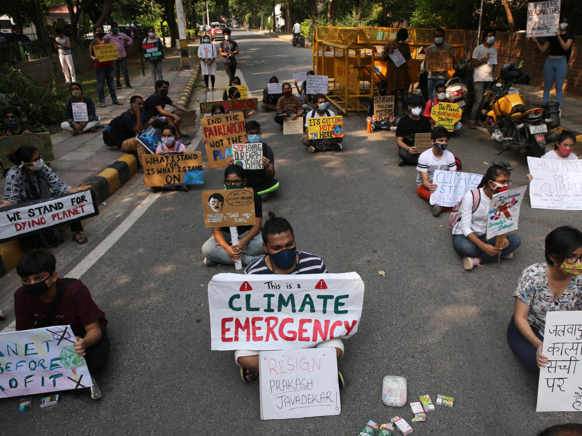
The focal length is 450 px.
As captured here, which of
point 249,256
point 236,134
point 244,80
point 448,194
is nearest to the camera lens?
point 249,256

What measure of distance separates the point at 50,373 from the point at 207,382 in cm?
108

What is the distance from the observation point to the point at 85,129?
10.3m

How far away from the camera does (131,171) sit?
829 cm

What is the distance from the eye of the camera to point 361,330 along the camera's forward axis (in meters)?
3.78

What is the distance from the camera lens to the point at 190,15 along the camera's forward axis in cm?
5541

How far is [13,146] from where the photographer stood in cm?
722

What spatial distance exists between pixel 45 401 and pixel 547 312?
3464 mm

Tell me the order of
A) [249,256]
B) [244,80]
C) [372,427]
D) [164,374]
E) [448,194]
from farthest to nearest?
[244,80] → [448,194] → [249,256] → [164,374] → [372,427]

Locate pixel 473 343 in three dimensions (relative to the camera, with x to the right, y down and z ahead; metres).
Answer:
(1.46, 1.00, 3.57)

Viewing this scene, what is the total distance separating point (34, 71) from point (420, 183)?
1423cm

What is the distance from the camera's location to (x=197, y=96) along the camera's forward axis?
15594 mm

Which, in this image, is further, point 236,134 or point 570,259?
point 236,134

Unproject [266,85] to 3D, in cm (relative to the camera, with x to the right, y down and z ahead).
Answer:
(-92, -495, 1664)

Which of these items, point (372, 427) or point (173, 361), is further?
point (173, 361)

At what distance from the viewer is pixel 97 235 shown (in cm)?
579

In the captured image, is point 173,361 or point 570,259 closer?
point 570,259

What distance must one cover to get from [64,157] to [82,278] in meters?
4.77

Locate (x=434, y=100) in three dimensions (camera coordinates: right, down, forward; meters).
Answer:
(3.11, -2.56, 9.66)

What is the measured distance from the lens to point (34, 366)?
3109mm

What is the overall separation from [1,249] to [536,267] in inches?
209

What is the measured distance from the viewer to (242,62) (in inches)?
995

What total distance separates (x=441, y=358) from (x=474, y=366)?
23 centimetres
